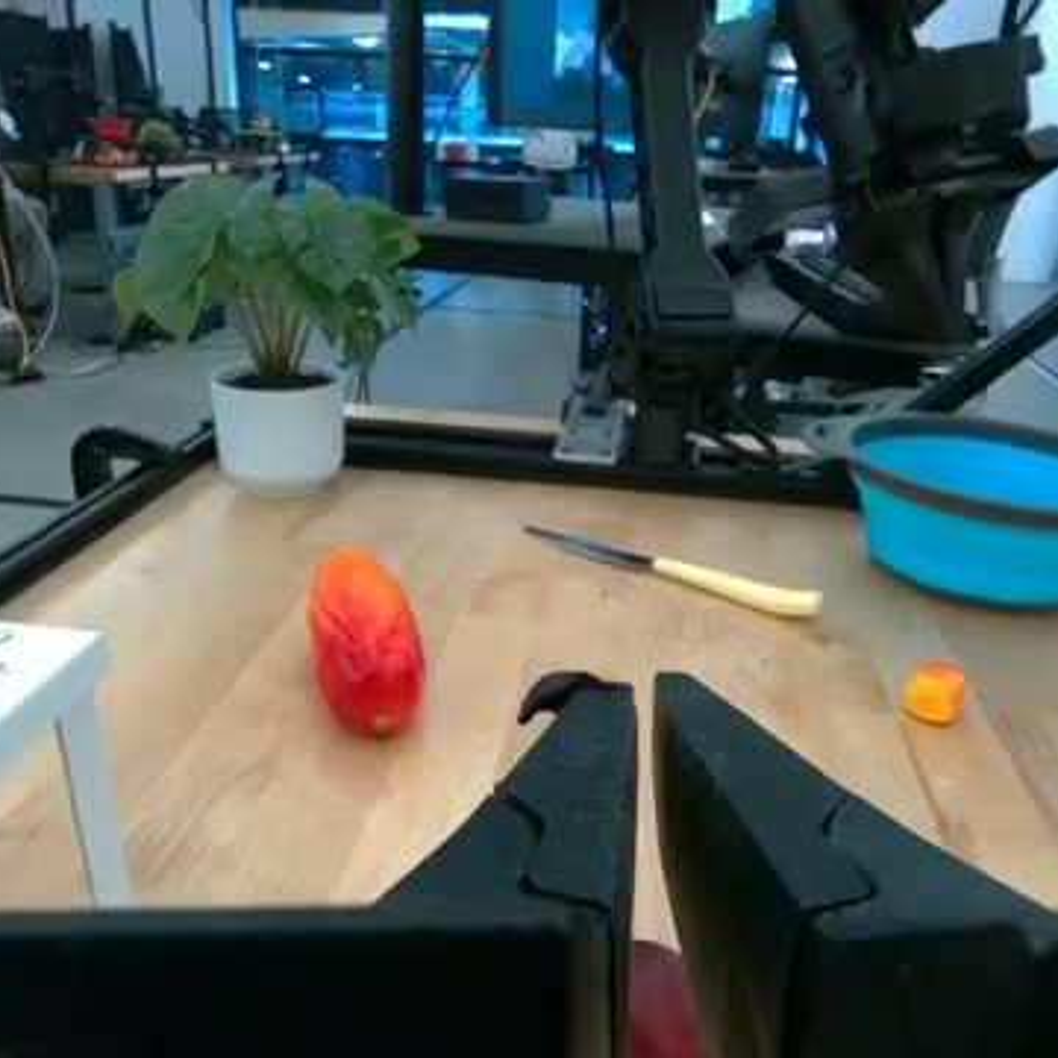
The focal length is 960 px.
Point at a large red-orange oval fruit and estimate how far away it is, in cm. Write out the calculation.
Position in the image: (368, 645)
Edge pixels: (314, 651), (415, 631)
Span in the image = sqrt((415 - 314)**2 + (651 - 631)**2) = 103 px
Physical span ~ 4.7 cm
Depth = focal length * physical span / span in the image = 960 * 4.7 / 103 = 43.8 cm
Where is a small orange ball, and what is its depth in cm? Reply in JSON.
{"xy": [936, 689], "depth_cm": 46.3}
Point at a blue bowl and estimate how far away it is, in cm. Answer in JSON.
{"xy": [1033, 530], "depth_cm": 53.9}
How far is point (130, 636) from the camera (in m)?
0.509
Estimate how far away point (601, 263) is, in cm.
115.6
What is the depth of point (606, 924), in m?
0.058
